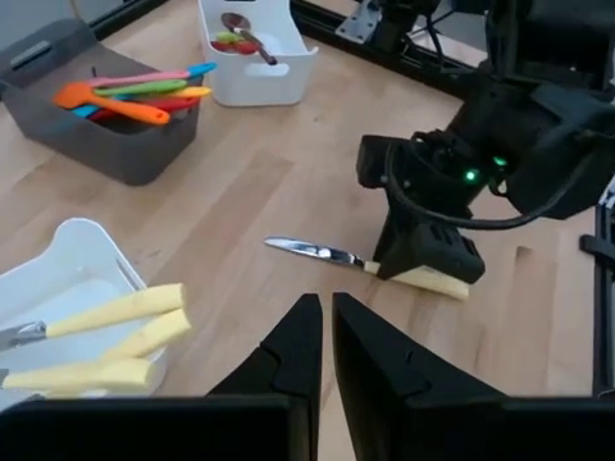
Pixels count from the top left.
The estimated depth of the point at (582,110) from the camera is 27.4 cm.
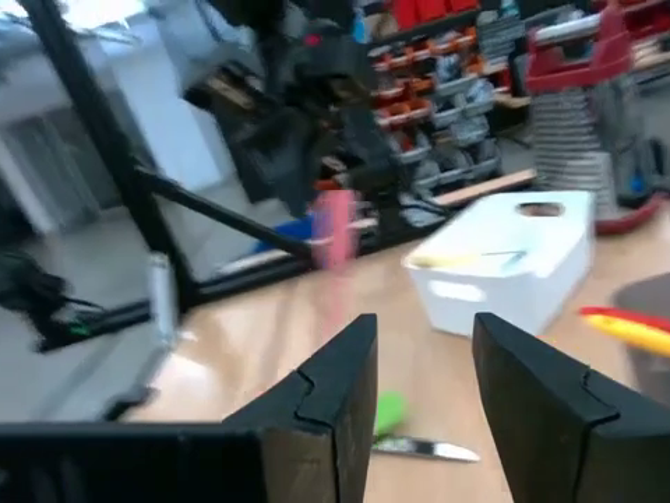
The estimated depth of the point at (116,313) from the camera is 80.8 cm.
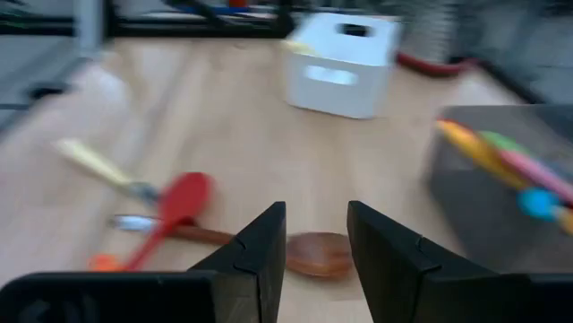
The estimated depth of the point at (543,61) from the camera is 260.6 cm.
